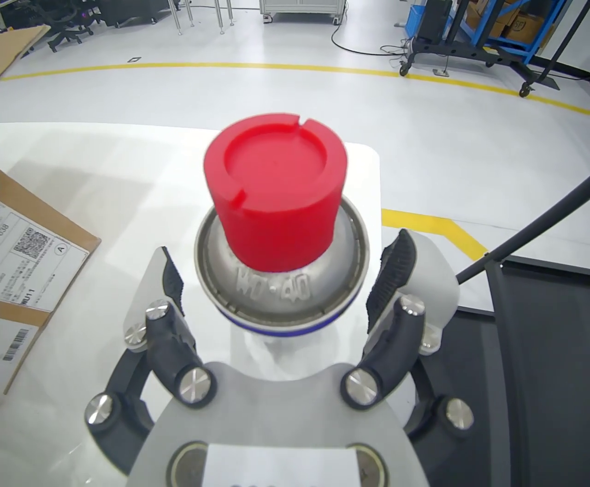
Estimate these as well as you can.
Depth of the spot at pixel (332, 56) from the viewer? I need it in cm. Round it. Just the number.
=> 195
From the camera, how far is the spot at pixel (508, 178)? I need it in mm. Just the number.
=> 1115
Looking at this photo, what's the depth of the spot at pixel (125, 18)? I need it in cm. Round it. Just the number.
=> 278
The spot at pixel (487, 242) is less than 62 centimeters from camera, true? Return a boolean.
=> false
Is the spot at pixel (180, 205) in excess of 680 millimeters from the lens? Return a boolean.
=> false
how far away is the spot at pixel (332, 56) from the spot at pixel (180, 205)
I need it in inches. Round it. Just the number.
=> 93
